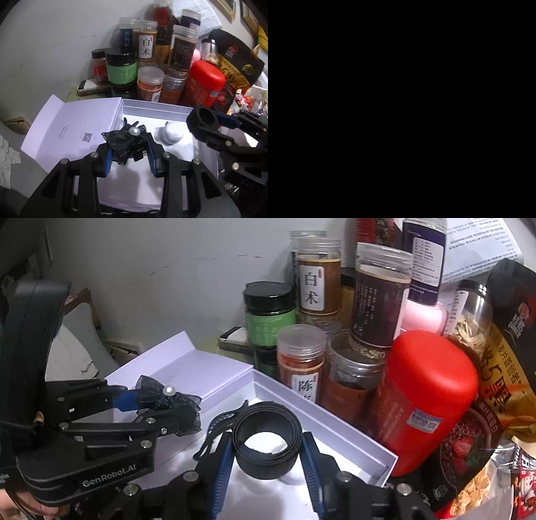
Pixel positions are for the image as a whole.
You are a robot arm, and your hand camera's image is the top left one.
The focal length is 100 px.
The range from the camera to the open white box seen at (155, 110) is 0.25 m.
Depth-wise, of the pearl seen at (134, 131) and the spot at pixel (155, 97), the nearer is the pearl seen at (134, 131).
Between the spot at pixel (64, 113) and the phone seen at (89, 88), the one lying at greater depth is the phone seen at (89, 88).
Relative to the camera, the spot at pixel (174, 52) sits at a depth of 0.19 m.
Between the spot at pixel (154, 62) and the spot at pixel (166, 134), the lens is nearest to the spot at pixel (166, 134).
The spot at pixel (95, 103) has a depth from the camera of 0.25 m.
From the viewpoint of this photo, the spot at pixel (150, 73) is 0.21 m away.
